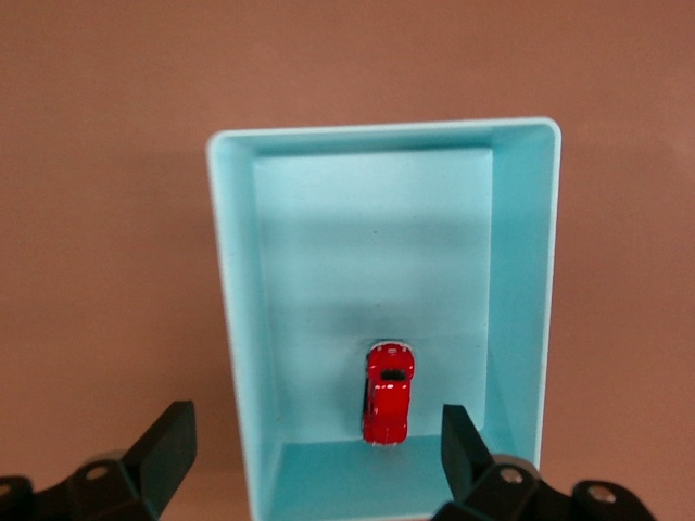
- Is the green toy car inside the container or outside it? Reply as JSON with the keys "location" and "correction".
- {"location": "inside", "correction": "The toy car is red, not green."}
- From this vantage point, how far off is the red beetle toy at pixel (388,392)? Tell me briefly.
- The range from the camera to the red beetle toy at pixel (388,392) is 395 mm.
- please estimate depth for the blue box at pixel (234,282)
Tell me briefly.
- In this image, the depth of the blue box at pixel (234,282) is roughly 319 mm.
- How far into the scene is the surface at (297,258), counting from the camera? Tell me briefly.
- From where the picture was taken, the surface at (297,258) is about 403 mm away.
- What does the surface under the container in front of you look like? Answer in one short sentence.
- It is a plain, reddish-brown surface.
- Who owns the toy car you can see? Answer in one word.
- Unknown
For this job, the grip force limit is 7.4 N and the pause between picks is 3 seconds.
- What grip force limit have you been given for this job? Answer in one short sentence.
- The grip force limit is 7.4 N.
